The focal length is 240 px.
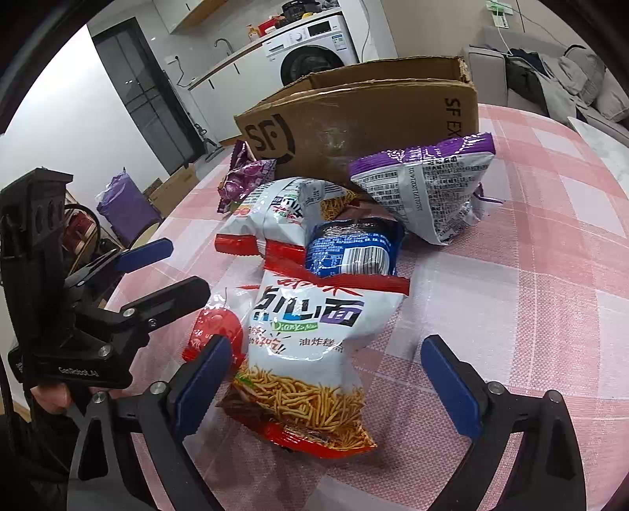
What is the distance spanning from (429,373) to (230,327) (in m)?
0.128

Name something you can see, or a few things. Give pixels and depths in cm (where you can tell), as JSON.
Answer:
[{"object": "red-and-clear snack pack", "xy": [212, 330]}, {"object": "cardboard box", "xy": [374, 122], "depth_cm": 14.9}]

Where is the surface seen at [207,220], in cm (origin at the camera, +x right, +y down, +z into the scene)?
(-16.9, -7.4, 31.2)

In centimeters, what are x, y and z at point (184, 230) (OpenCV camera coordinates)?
(-21.9, -6.5, 32.5)

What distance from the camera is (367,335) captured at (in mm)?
103

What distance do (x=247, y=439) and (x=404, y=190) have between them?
18.5cm

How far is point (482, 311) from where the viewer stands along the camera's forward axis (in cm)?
13.0

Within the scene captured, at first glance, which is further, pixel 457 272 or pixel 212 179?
pixel 212 179

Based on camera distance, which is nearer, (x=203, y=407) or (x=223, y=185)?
(x=203, y=407)

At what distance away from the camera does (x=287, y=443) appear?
0.307ft

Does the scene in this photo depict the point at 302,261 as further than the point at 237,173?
No

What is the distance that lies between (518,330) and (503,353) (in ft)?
0.062

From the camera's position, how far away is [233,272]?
8.74 inches

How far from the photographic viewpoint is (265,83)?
1722 millimetres

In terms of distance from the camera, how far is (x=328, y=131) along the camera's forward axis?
0.569ft

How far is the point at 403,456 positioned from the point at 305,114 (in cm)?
24.6

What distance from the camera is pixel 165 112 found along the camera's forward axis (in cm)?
192.1

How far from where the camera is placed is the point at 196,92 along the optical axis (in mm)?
2029
